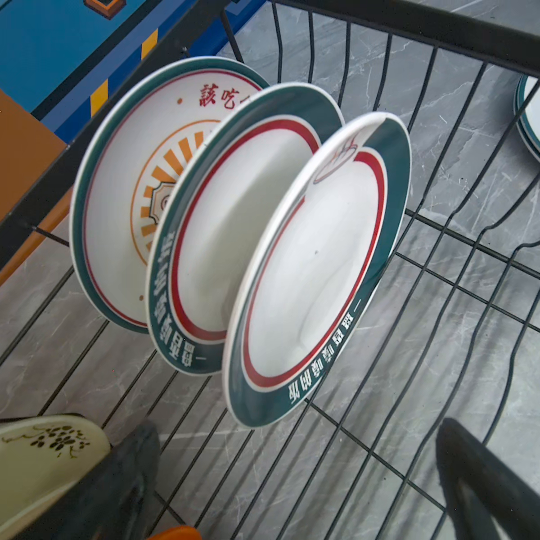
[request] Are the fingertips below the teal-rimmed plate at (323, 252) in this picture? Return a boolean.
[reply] true
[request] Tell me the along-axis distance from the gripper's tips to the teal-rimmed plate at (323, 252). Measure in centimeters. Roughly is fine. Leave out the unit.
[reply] 10
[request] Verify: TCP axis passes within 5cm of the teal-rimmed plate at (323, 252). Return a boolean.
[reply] true
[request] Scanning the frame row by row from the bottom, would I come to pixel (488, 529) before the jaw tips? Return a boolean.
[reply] true
